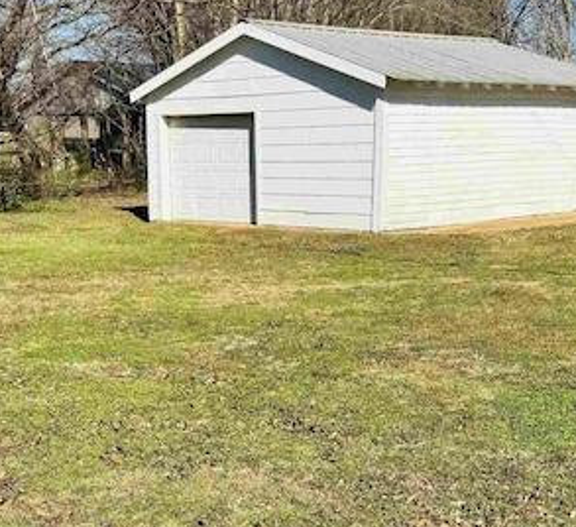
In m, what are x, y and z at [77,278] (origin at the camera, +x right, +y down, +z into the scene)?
(-2.14, 0.15, 8.94)

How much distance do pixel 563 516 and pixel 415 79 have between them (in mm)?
8922

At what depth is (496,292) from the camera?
809 centimetres

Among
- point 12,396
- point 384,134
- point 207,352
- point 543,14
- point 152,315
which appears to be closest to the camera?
point 12,396

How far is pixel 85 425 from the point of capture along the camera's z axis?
4427 millimetres

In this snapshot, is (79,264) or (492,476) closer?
(492,476)

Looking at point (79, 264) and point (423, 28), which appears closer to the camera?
point (79, 264)

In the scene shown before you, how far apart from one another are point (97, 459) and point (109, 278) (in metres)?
5.11

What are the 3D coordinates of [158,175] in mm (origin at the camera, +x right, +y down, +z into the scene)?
(-2143, -1442, 14474)

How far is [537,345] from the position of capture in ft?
20.0

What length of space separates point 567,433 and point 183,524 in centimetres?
198

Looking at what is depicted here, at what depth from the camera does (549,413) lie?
15.4 feet

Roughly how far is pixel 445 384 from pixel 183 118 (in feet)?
32.4

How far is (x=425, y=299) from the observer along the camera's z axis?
304 inches

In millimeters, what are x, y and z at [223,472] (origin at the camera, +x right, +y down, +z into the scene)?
(-283, 893, 3870)

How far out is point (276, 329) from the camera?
663 centimetres

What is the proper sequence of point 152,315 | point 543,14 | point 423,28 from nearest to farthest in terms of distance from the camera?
1. point 152,315
2. point 423,28
3. point 543,14

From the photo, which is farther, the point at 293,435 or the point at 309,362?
the point at 309,362

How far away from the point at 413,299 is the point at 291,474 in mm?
4052

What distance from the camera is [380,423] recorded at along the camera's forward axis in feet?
14.8

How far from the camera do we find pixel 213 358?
5.77 m

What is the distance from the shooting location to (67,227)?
13.8 m

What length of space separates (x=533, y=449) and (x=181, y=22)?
56.2 ft
